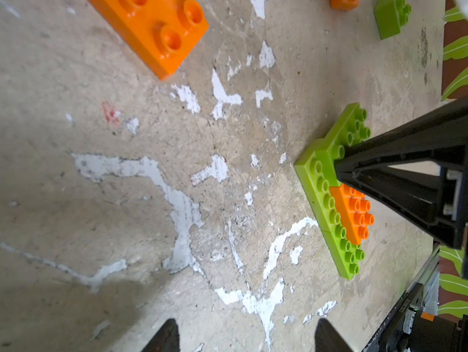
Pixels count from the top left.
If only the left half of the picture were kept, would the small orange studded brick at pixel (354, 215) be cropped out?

yes

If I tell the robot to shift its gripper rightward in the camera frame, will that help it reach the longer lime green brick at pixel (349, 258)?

yes

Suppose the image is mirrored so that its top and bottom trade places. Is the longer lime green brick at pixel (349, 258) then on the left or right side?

right

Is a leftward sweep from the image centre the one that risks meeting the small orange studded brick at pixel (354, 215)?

no

